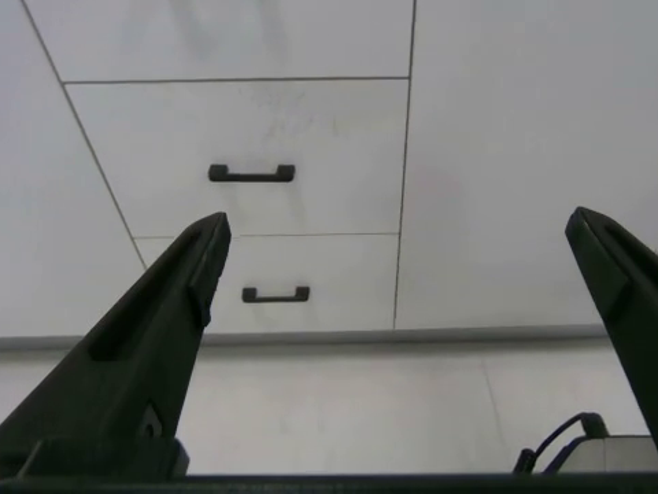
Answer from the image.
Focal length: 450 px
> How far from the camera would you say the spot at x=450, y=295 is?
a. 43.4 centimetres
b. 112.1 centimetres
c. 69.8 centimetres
c.
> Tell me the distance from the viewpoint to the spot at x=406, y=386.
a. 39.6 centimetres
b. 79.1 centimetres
b.
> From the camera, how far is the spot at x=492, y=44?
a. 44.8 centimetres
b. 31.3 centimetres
a.
